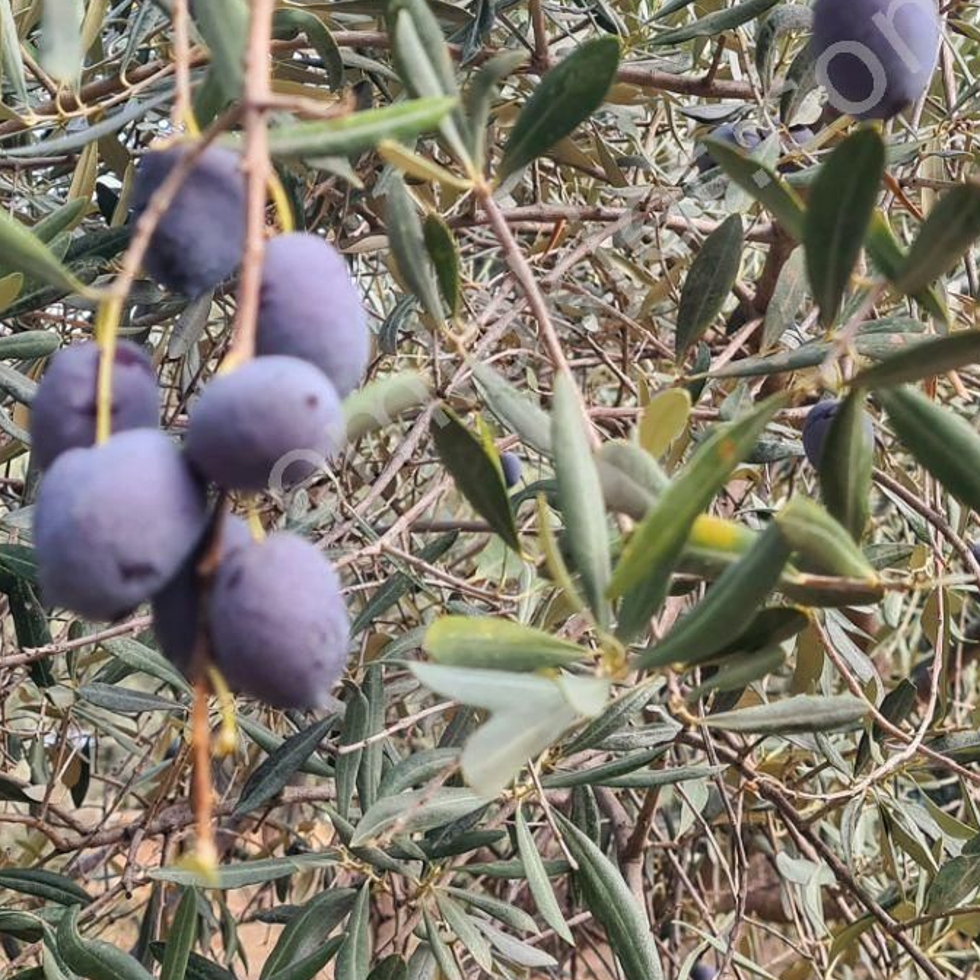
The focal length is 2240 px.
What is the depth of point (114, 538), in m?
0.22
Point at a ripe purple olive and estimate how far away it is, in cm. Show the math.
Location: (114, 524)
Opposite edges: (57, 605), (172, 435)
Apparent span = √((172 - 57)² + (605 - 435)²) = 205 px
Physical span ≈ 2.0 cm
Depth = focal length · physical span / apparent span = 2240 · 2.0 / 205 = 21.9 cm
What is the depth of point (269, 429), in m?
0.22
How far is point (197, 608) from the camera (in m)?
0.23
